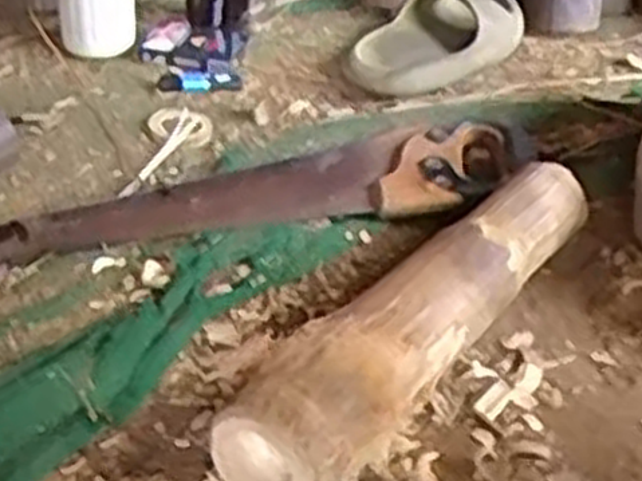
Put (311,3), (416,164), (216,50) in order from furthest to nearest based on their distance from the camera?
(311,3)
(216,50)
(416,164)

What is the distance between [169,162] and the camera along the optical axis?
0.880 meters

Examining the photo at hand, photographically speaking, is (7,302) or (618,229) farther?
(618,229)

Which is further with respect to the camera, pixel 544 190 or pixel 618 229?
pixel 618 229

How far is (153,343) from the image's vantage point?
26.19 inches

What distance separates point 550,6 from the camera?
1.129 metres

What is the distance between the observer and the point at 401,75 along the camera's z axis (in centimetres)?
99.8

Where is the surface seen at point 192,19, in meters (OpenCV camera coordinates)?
(-0.133, -0.228, 1.084)

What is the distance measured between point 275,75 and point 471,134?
22.2 cm

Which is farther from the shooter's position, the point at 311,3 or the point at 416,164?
the point at 311,3

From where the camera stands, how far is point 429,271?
65.6 centimetres

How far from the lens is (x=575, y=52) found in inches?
44.40

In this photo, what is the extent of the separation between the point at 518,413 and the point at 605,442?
0.176 ft

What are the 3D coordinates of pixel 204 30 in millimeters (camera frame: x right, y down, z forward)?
(-118, -213, 1065)

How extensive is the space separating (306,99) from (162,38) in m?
0.175

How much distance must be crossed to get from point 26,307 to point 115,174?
0.202 m

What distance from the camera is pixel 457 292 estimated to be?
65.5 centimetres

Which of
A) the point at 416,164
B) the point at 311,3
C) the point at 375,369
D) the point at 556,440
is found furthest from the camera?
the point at 311,3

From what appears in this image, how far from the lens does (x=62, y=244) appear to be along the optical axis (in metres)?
0.758

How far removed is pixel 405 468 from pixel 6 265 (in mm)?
324

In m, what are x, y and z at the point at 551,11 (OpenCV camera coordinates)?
(0.242, -0.242, 1.135)

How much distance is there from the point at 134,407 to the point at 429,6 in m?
0.625

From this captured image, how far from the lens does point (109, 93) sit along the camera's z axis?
0.967 m
